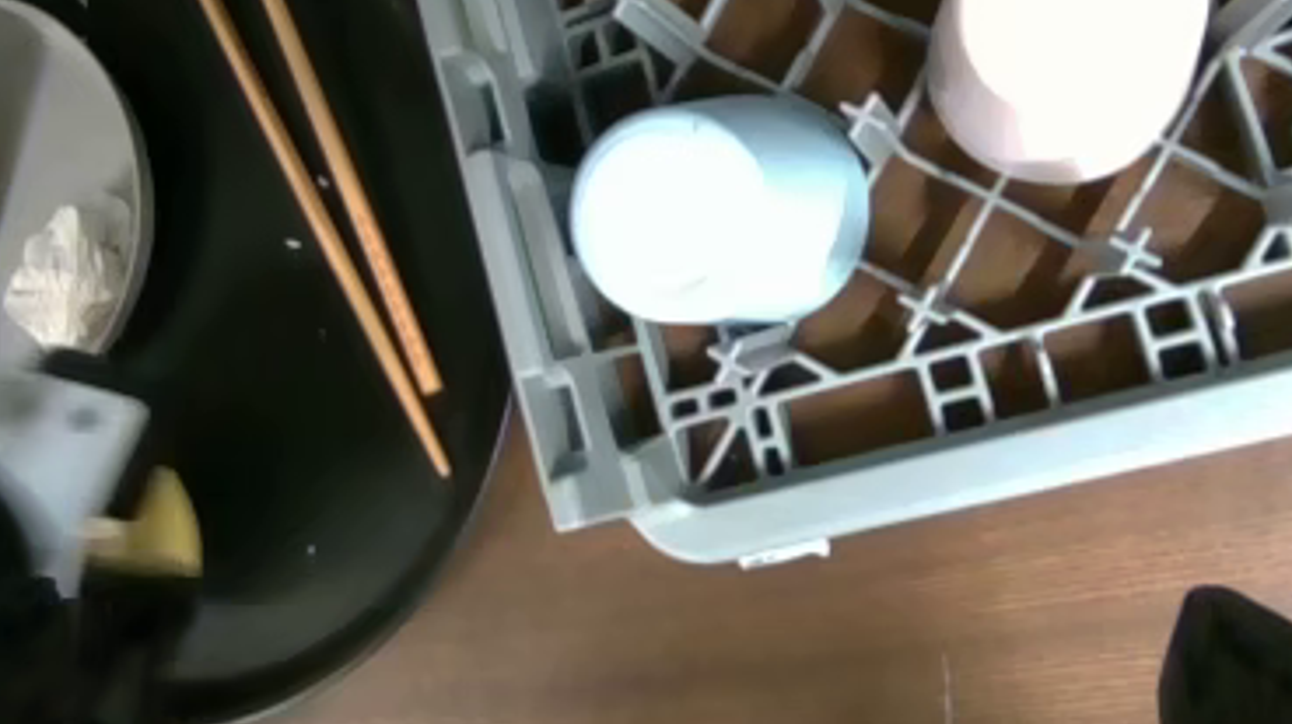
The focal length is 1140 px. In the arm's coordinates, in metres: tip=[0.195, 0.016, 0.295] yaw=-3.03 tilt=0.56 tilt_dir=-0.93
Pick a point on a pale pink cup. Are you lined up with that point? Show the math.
Pale pink cup: pixel (1069, 22)
Going straight down, the gripper lands at: (886, 378)
Offset right in the image ≈ 0.051 m
Offset up in the image ≈ 0.093 m
Image right, in the arm's axes = (cos(yaw), sin(yaw)) = (cos(-3.03), sin(-3.03)) = (-0.994, -0.111)
Image up, in the arm's axes = (-sin(yaw), cos(yaw)) = (0.111, -0.994)
Move = offset right × image right + offset up × image up = 0.051 × (-0.994, -0.111) + 0.093 × (0.111, -0.994) = (-0.040, -0.098) m
Goal = tip + move = (0.195, 0.016) + (-0.040, -0.098) = (0.155, -0.082) m
Distance to move = √((-0.040)² + (-0.098)²) = 0.106 m
Lined up (within 0.02 m)? 0.106 ≥ 0.02, so no
